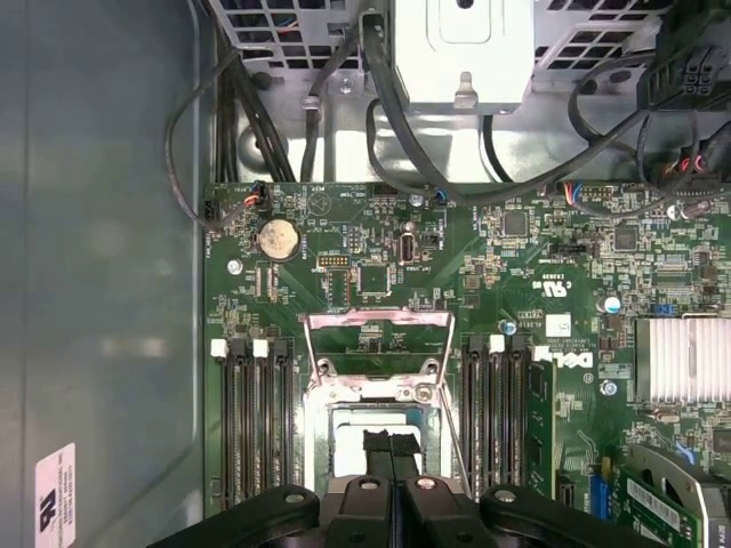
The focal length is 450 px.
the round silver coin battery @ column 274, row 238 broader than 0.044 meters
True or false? false
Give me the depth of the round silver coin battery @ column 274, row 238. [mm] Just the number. 232
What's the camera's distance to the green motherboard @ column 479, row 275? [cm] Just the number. 23.7
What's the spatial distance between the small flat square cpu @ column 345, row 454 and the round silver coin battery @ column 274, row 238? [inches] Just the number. 4.6
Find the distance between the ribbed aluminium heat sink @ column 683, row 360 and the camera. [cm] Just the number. 22.7
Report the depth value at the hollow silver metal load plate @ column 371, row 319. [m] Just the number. 0.236
